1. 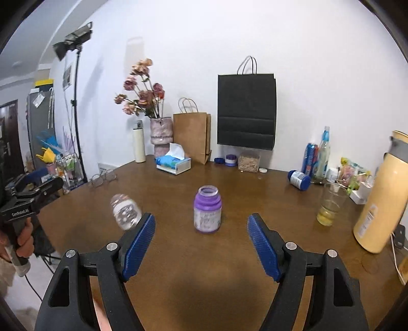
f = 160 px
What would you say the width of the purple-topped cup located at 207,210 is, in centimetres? 6.2 centimetres
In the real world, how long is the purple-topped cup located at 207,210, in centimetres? 11.3 centimetres
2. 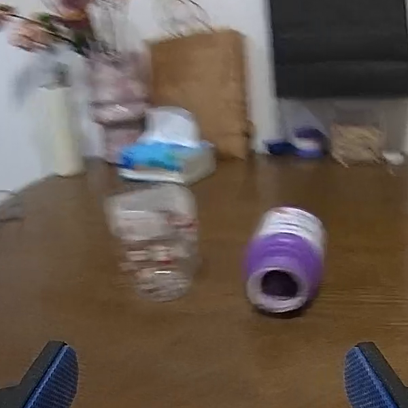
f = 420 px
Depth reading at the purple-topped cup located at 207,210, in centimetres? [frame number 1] 32.5 centimetres
